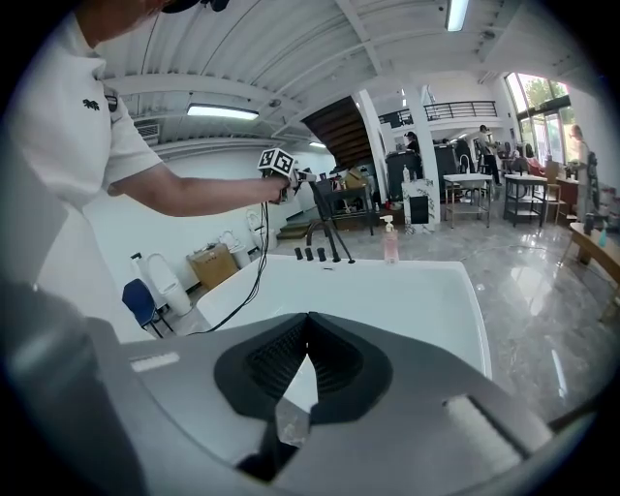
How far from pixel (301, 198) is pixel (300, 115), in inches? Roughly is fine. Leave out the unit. 102
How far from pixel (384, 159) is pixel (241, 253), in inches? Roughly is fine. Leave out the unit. 146
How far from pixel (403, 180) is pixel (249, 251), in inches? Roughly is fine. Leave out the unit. 142
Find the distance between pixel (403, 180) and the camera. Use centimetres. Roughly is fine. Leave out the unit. 232
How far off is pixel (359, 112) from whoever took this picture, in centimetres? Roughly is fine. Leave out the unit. 260
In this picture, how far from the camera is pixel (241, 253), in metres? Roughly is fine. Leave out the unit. 2.64
